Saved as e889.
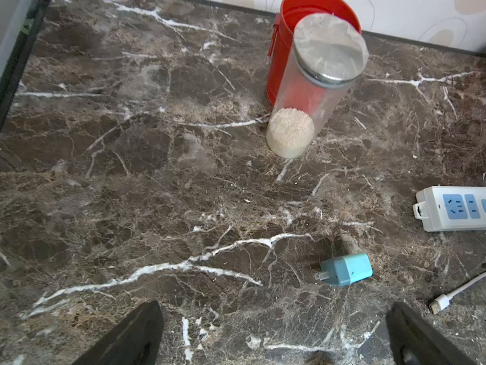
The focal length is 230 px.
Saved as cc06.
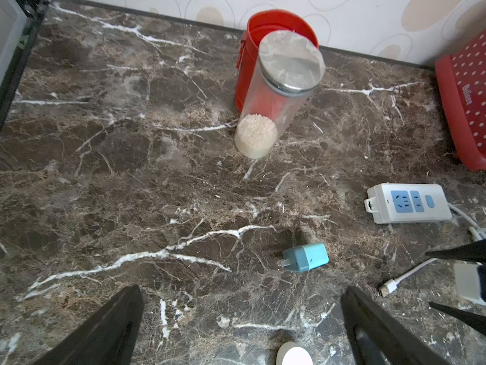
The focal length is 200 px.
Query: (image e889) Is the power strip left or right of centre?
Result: right
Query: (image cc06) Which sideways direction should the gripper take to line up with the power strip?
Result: right
